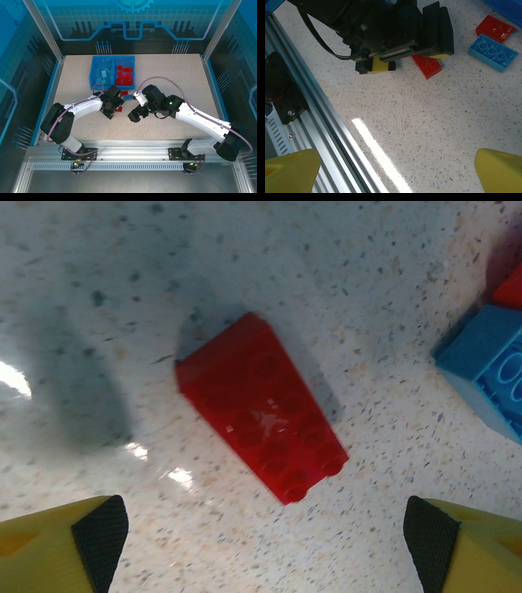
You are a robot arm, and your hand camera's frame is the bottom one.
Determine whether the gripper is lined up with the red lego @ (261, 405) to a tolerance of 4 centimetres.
yes
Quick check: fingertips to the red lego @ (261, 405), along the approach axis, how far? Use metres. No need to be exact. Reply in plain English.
The approach-axis offset between the TCP and the red lego @ (261, 405) is 0.02 metres.
